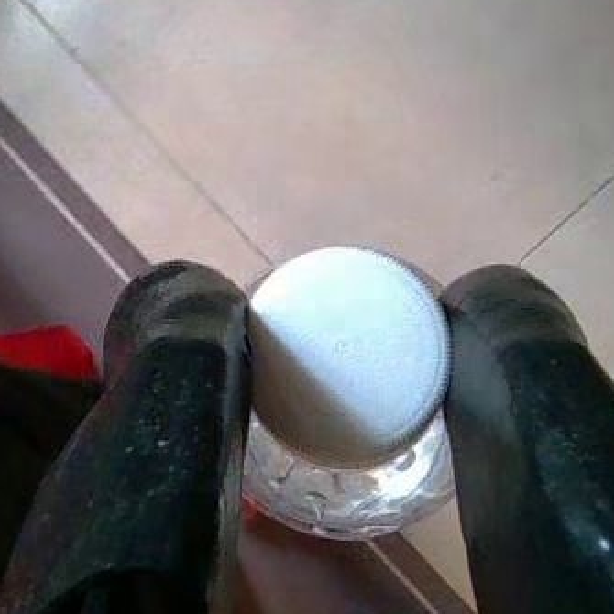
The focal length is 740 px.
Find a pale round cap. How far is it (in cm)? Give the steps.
Position in the image: (349, 328)
Endpoints: (349, 248), (349, 466)
Size in pixels = 466 - 248 = 218 px
Physical size ≈ 2.7 cm
Distance = focal length × physical size / size in pixels = 740 × 2.7 / 218 = 9.2 cm
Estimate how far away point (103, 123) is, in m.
0.711
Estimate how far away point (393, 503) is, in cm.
11.0
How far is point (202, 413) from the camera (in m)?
0.063
